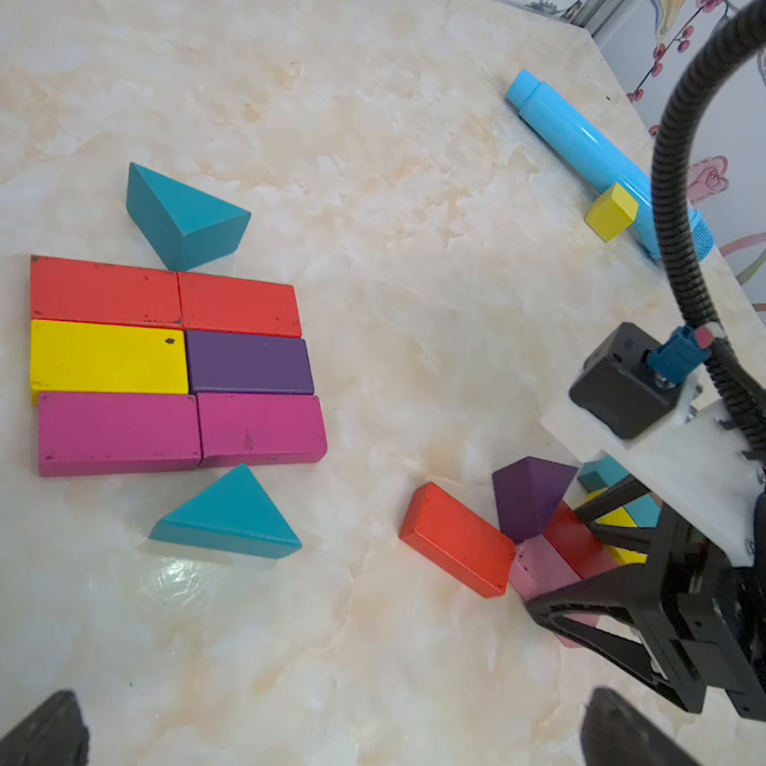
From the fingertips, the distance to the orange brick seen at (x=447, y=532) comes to 174 mm.
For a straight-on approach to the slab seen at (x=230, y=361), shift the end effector 50 mm left and 7 mm up.
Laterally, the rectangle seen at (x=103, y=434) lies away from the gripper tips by 92 mm left.
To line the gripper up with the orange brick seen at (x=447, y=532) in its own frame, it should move 56 mm right and 73 mm down.
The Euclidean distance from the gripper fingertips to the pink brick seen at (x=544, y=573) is 209 mm.
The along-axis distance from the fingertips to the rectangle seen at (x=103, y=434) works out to 117 mm.
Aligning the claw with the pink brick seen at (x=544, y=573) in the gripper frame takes 110 mm right and 98 mm down.
